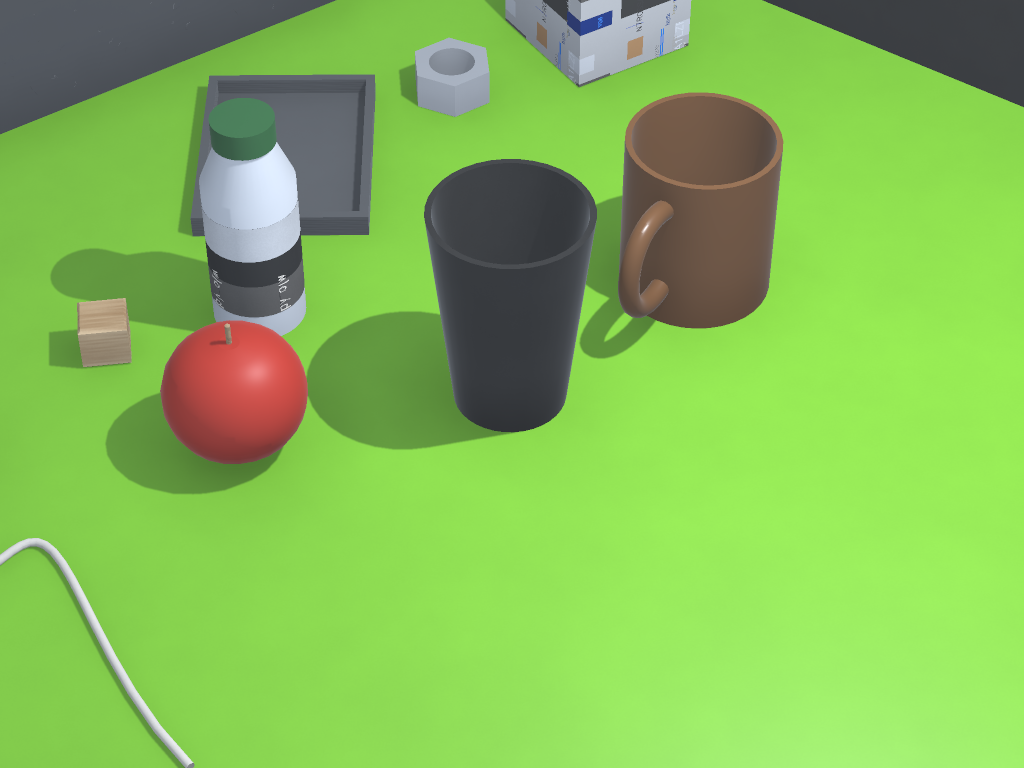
(1) Tell me: the nut seen at (452, 77) or the bottle seen at (252, 219), which is nearer the camera?
Solution: the bottle
(2) Depth of the spot at pixel (285, 134) minus depth of the spot at pixel (257, 102)? [cm]
Solution: 16.8 centimetres
(3) What is the depth value of the cup seen at (509, 304)? [cm]
Solution: 102.2 centimetres
